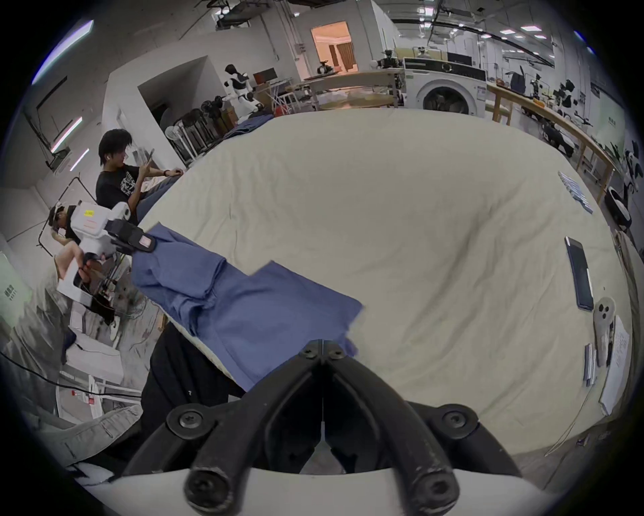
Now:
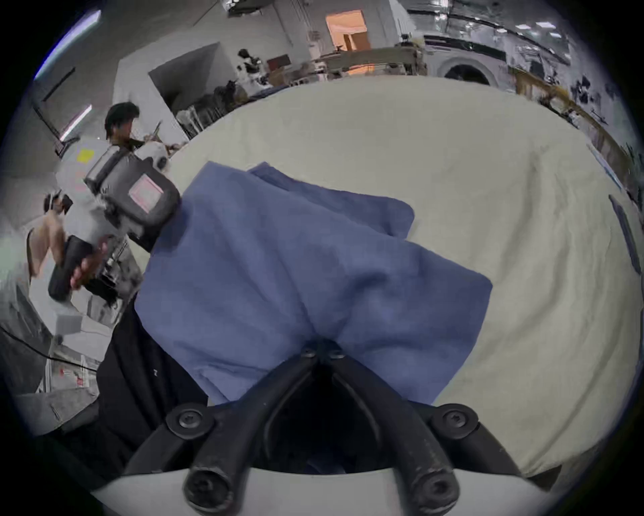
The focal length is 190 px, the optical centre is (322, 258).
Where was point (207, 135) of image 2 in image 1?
[200, 174]
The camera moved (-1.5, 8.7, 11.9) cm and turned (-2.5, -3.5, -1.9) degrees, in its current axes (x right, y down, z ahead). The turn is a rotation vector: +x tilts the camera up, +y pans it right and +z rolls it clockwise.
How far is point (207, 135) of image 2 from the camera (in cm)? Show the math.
Same point in image 1: (200, 174)
Lens distortion: too large to triangulate
Estimated depth ≈ 61.3 cm
